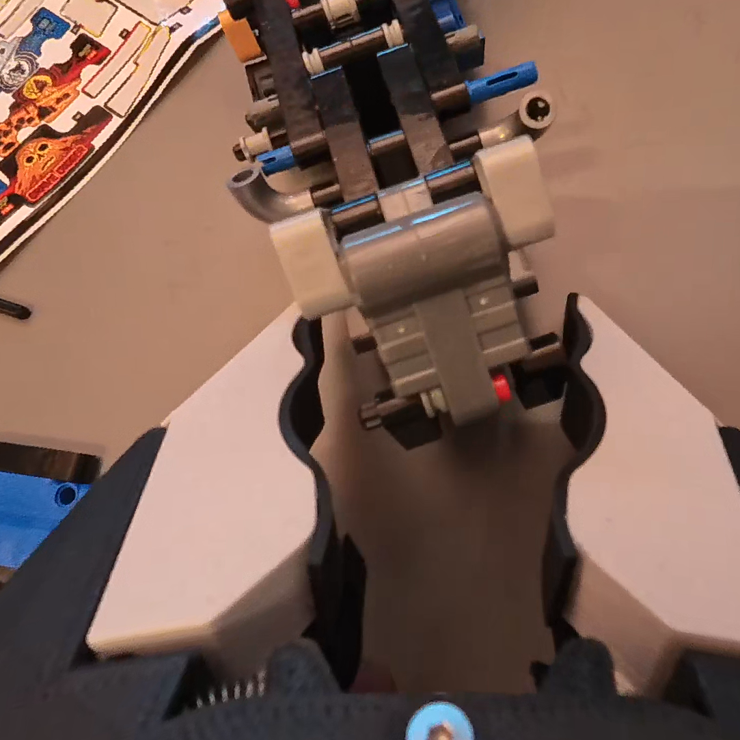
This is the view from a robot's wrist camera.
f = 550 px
Q1. what is distance between the grey bench at (144, 341) and pixel (198, 229)
Measure in cm.
A1. Approx. 4.0 cm.

Q2. Depth to the grey bench at (144, 341), please. Measure in cm.
A2. Approx. 18.2 cm.

Q3. Give me the depth of the lego chassis at (357, 57). Measure in cm.
A3. Approx. 13.1 cm.

